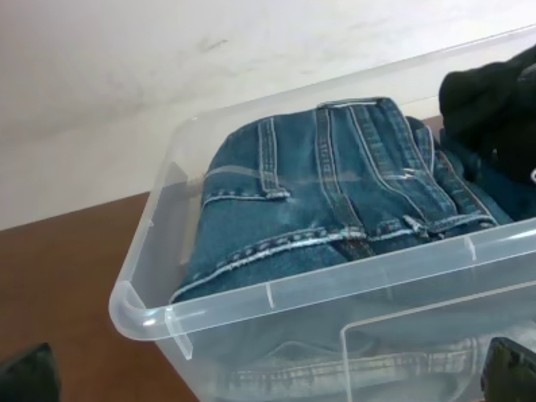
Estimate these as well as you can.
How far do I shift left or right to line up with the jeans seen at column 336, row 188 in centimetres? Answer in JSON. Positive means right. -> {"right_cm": 3.9}
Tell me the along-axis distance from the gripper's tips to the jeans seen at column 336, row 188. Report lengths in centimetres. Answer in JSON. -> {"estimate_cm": 18.4}
